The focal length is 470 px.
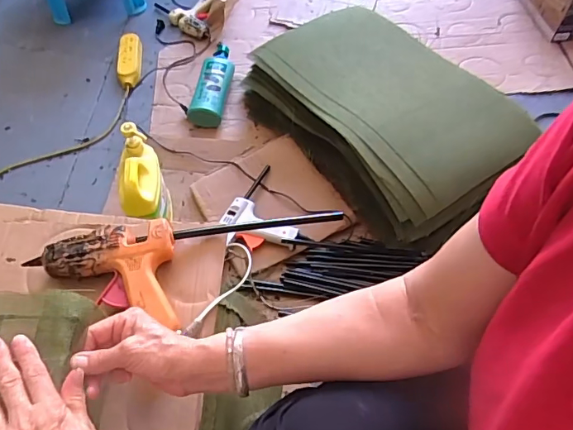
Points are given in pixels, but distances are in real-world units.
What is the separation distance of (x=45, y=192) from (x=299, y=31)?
0.707m

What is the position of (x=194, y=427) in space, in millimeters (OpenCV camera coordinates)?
(-98, 224, 488)

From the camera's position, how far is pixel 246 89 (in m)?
1.167

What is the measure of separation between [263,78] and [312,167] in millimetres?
239

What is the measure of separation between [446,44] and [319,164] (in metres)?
0.574

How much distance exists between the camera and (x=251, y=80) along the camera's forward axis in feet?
3.714

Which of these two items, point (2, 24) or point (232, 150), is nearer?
point (232, 150)

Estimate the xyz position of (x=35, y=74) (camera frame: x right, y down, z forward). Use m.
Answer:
(-0.697, -0.389, 1.272)

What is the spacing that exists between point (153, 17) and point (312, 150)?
28.53 inches

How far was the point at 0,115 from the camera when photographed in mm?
1202

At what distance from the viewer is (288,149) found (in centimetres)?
108.5

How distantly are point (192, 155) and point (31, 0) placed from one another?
0.847 meters

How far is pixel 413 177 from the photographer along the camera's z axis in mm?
892

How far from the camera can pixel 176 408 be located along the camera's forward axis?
497 millimetres

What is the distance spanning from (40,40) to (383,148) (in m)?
1.075

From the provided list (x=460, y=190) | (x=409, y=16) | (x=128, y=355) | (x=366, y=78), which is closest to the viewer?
(x=128, y=355)

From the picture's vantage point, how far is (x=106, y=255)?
553mm

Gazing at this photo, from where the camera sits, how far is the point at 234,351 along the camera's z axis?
1.385ft

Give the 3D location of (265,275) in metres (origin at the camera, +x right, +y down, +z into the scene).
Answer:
(-0.044, 0.122, 0.937)

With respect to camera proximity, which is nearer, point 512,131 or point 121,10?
point 512,131

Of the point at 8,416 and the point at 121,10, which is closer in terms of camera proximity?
the point at 8,416

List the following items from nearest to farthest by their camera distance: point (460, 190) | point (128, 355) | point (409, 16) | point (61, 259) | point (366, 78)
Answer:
point (128, 355), point (61, 259), point (460, 190), point (366, 78), point (409, 16)

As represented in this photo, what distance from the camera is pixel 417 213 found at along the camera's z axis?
88.5 cm
